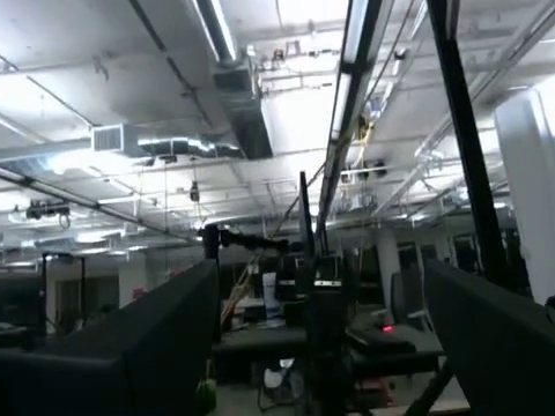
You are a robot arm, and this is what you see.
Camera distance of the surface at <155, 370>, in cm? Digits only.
6.6
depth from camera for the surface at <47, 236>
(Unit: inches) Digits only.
176.0
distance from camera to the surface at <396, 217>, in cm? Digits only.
428.7
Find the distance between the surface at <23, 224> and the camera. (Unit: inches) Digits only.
174.4
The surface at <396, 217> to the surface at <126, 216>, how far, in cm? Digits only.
321.4
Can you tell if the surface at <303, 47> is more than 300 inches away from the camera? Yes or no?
No
